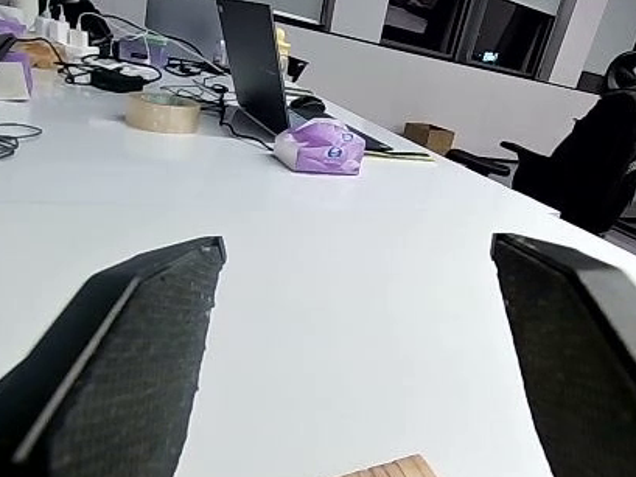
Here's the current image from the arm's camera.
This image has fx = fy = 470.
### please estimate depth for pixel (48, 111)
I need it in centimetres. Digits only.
73.9

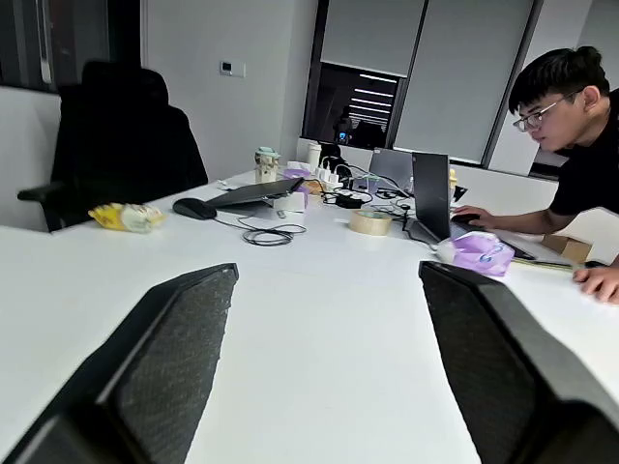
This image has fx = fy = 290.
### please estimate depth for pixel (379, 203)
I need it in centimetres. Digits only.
113.5

